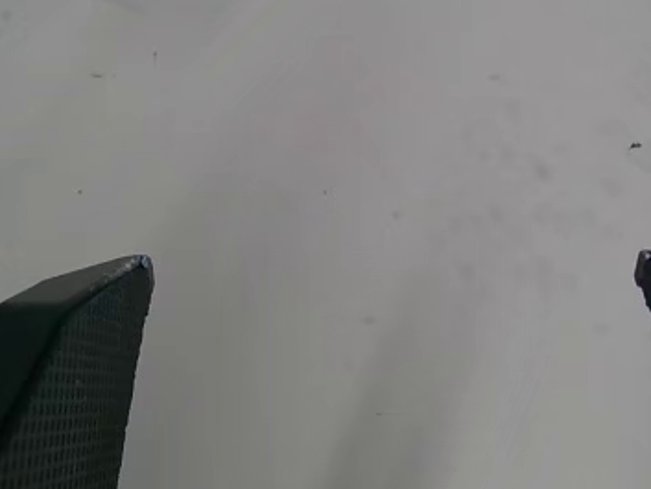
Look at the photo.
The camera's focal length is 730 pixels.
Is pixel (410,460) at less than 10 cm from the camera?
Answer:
no
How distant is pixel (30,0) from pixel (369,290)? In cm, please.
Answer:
about 16.2 cm
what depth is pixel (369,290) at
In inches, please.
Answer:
about 9.0 in
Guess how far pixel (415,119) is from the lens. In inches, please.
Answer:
about 10.3 in
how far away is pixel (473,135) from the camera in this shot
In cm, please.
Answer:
about 26.2 cm
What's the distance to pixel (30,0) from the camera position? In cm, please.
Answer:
about 26.0 cm
